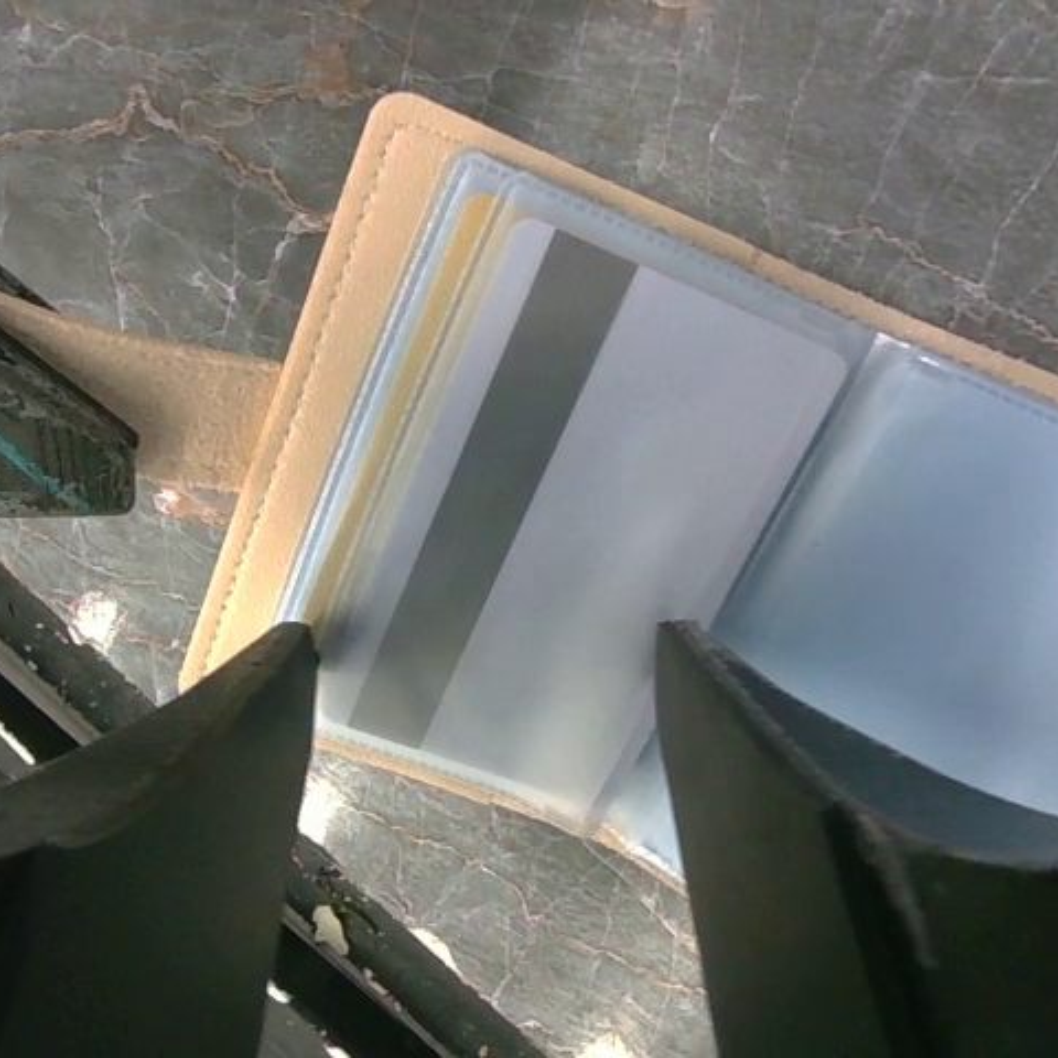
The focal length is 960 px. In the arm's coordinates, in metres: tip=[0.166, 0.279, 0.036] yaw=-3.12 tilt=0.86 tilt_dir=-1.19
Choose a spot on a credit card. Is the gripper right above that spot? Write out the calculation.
Credit card: pixel (556, 486)
Where the gripper would land: (492, 638)
Error right in the image ≈ 0.011 m
Error up in the image ≈ 0.025 m
Image right, in the arm's axes = (cos(yaw), sin(yaw)) = (cos(-3.12), sin(-3.12)) = (-1.000, -0.022)
Image up, in the arm's axes = (-sin(yaw), cos(yaw)) = (0.022, -1.000)
Move = error right * image right + error up * image up = 0.011 * (-1.000, -0.022) + 0.025 * (0.022, -1.000) = (-0.010, -0.025) m
New position = tip + move = (0.166, 0.279) + (-0.010, -0.025) = (0.156, 0.254) m
Distance to move = sqrt((-0.010)^2 + (-0.025)^2) = 0.027 m
Lined up (within 0.02 m)? 0.027 >= 0.02, so no
